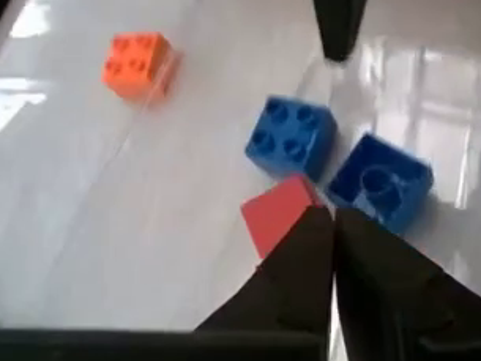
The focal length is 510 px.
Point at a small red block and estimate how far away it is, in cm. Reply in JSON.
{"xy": [278, 216], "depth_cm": 20.9}
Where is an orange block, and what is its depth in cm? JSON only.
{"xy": [141, 63], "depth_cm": 28.9}
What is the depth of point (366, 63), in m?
0.263
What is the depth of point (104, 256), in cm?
26.9
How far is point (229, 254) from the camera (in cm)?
24.5
